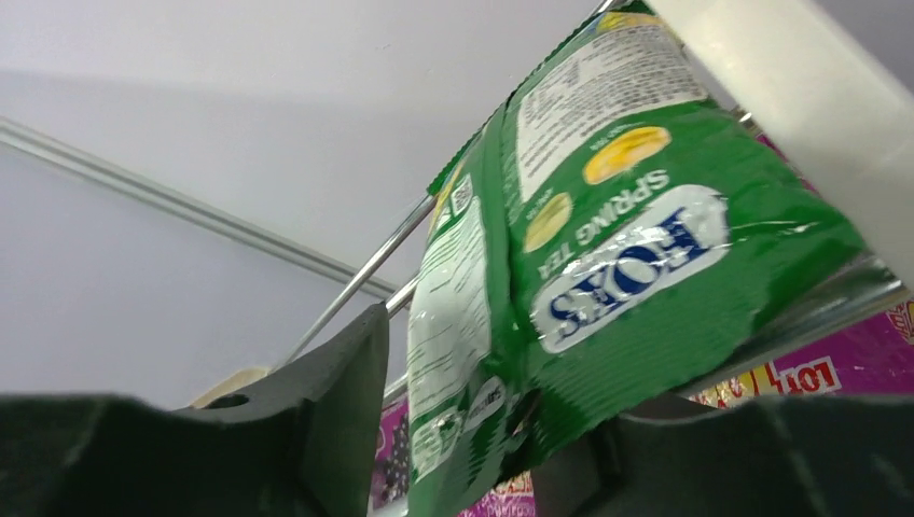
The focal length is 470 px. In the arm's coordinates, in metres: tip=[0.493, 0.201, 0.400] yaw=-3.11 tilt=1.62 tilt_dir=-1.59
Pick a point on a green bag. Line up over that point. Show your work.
Green bag: at (633, 236)
Where the gripper would land: (449, 312)
Gap right in the picture ≈ 0.068 m
Gap up in the picture ≈ -0.025 m, ignoring height (the point only appears above the landing spot because of the viewpoint)
Picture right, in the arm's axes = (cos(yaw), sin(yaw)) = (cos(-3.11), sin(-3.11)) = (-1.000, -0.032)
Picture up, in the arm's axes = (-sin(yaw), cos(yaw)) = (0.032, -1.000)
Move = gap right × picture right + gap up × picture up = 0.068 × (-1.000, -0.032) + (-0.025) × (0.032, -1.000) = (-0.069, 0.023) m
New position = tip + move = (0.493, 0.201) + (-0.069, 0.023) = (0.424, 0.224) m
Distance to move = √((-0.069)² + 0.023²) = 0.073 m
Lined up already (within 0.02 m)? 0.073 ≥ 0.02, so no
